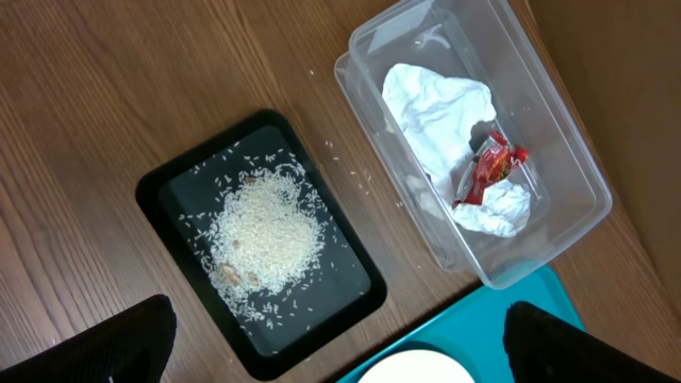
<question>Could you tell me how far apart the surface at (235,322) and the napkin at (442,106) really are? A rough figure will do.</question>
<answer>About 37 cm</answer>
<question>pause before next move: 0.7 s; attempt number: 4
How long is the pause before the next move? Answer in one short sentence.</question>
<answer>The pause before the next move is 0.7 s.</answer>
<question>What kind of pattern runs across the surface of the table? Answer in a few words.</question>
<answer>Brown wood grain</answer>
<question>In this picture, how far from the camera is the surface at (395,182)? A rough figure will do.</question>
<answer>About 45 cm</answer>
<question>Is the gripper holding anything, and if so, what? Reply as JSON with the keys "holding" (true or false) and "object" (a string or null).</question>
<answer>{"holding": false, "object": null}</answer>
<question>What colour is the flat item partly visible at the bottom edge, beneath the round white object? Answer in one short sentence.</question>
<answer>It is bright turquoise blue.</answer>
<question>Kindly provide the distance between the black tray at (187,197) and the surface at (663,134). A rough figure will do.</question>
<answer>About 58 cm</answer>
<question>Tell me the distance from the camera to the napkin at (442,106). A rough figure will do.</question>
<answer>About 43 cm</answer>
